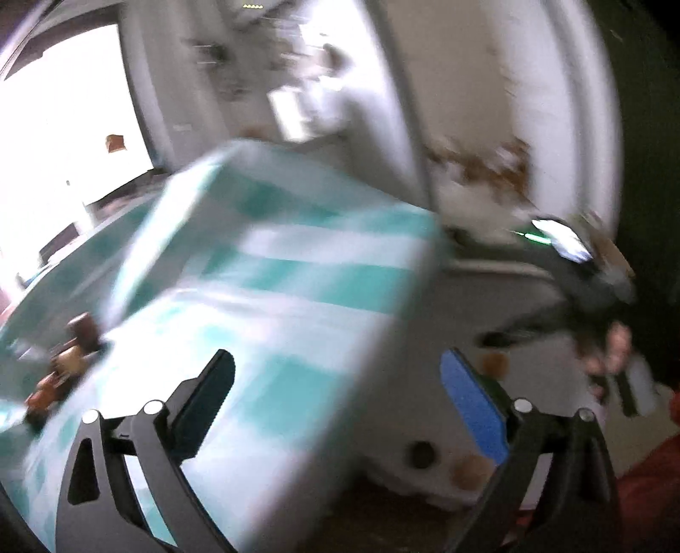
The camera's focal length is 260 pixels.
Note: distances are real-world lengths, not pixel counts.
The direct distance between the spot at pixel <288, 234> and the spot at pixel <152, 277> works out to 22.0 cm.
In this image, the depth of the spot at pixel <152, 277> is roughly 31.4 cm.
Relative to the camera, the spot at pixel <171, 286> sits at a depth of 31.1 cm.
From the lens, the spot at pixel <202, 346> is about 18.6 cm away.
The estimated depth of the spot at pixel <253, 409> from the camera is 12.7 cm.
